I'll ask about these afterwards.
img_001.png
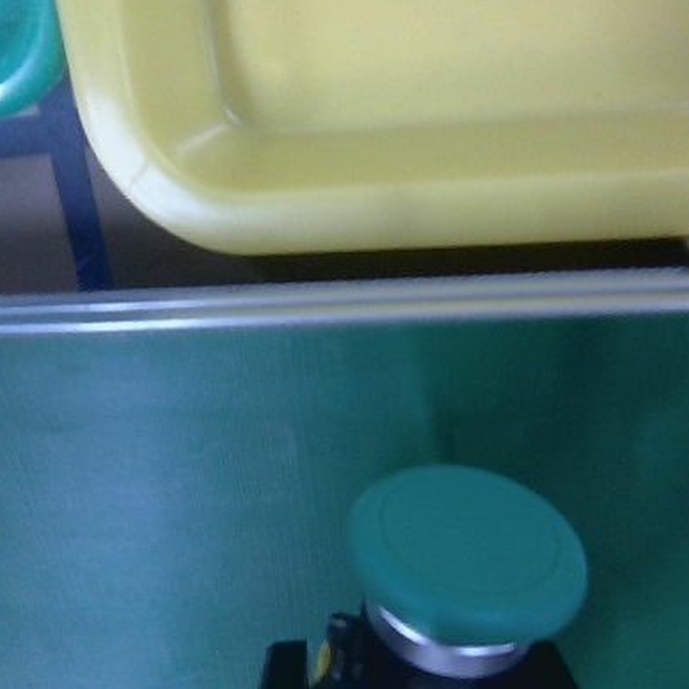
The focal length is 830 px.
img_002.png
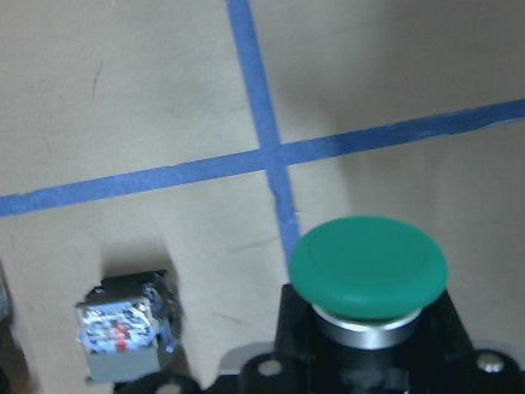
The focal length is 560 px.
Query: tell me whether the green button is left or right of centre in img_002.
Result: right
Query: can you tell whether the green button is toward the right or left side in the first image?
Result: right
